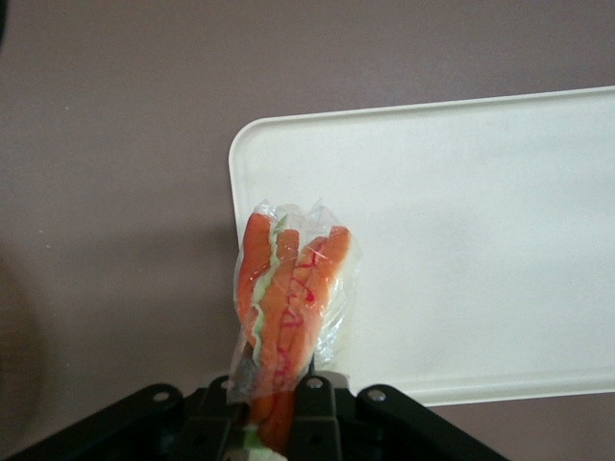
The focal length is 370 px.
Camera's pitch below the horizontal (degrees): 81 deg
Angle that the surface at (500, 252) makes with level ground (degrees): 0 deg
